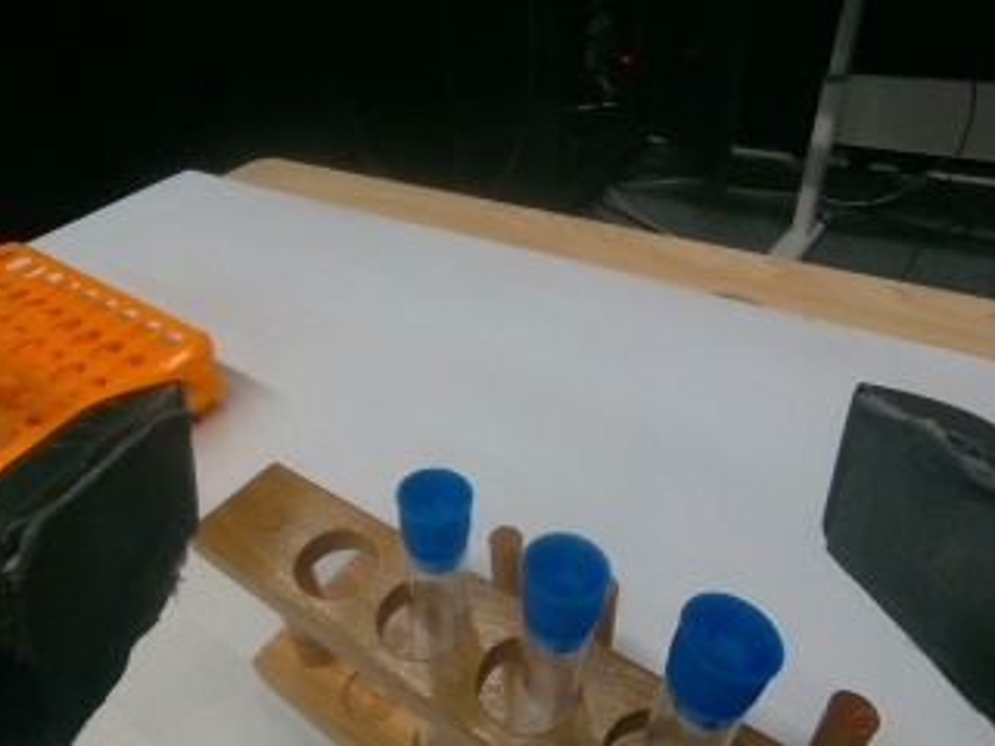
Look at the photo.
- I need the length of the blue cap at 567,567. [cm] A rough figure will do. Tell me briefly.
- The physical length of the blue cap at 567,567 comes to roughly 2cm.
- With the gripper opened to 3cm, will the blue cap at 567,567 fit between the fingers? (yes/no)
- Yes.
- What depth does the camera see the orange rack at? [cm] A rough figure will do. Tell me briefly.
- Looking through the camera, the orange rack is about 36cm away.
